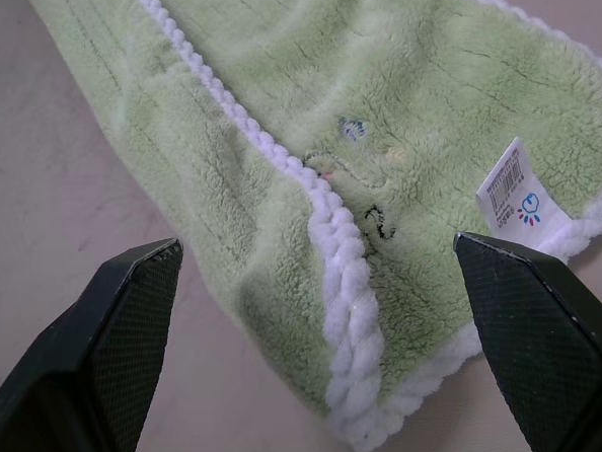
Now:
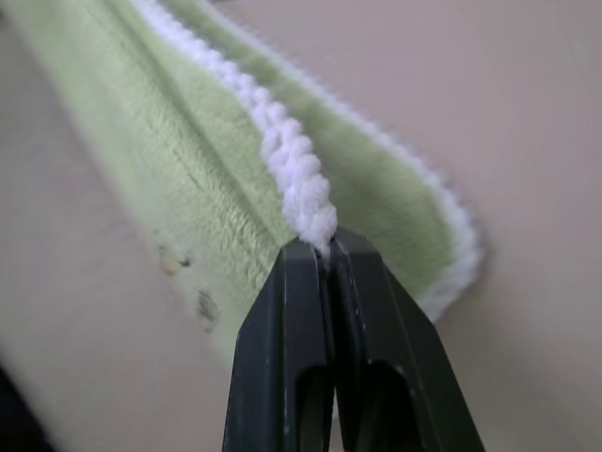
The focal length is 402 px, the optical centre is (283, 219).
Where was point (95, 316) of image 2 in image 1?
hidden
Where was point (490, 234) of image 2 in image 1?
hidden
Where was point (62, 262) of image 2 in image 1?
[42, 242]
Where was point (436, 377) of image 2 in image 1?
on the gripper
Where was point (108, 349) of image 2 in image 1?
hidden
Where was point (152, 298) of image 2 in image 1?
hidden
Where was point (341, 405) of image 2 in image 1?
on the gripper
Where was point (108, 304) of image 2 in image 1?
hidden
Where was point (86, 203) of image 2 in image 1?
[73, 174]
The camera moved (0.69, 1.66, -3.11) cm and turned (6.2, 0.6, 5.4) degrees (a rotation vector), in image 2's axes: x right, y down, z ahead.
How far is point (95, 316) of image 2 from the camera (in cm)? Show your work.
In image 1: hidden, so can't triangulate
Depth ≈ 18.0 cm
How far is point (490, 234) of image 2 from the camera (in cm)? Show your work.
In image 1: hidden, so can't triangulate
Depth ≈ 15.0 cm
